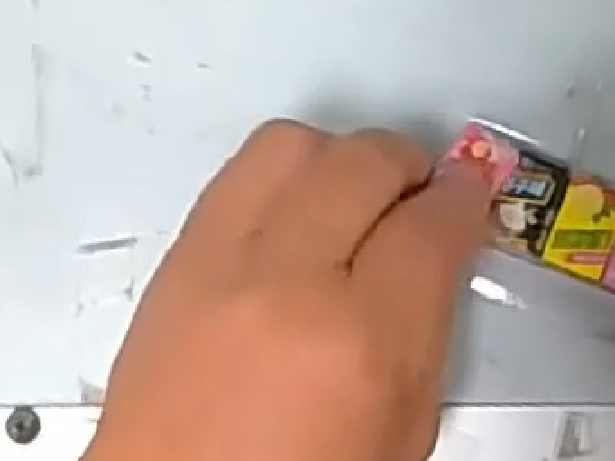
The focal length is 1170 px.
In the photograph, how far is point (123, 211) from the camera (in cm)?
33.3

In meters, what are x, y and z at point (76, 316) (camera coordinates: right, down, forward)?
(-0.064, 0.024, 0.336)

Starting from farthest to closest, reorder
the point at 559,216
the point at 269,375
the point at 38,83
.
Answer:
the point at 38,83
the point at 559,216
the point at 269,375

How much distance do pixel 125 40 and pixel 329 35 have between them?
5.8cm

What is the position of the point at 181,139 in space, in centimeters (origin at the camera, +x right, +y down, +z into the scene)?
(-3.5, -2.6, 33.3)

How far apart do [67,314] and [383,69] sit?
4.41 inches

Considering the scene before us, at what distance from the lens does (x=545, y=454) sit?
0.311 meters

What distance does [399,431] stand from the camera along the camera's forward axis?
256mm

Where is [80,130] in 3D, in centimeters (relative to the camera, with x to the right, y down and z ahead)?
(-6.4, -2.8, 33.5)

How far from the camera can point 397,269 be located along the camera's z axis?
0.828 ft

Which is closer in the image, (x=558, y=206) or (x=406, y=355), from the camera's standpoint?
(x=406, y=355)

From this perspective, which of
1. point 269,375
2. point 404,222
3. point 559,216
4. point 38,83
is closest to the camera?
point 269,375

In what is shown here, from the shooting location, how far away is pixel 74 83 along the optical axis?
0.337 meters

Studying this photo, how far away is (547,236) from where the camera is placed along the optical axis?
12.08 inches

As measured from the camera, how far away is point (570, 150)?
313 mm

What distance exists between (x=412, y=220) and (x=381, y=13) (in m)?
0.088

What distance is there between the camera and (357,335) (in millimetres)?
239

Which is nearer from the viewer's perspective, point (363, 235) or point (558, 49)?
point (363, 235)

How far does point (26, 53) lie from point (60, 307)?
2.87 inches

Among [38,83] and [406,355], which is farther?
[38,83]

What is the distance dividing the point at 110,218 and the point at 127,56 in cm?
4.6

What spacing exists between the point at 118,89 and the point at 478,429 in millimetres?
138

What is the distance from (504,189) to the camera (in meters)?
0.306
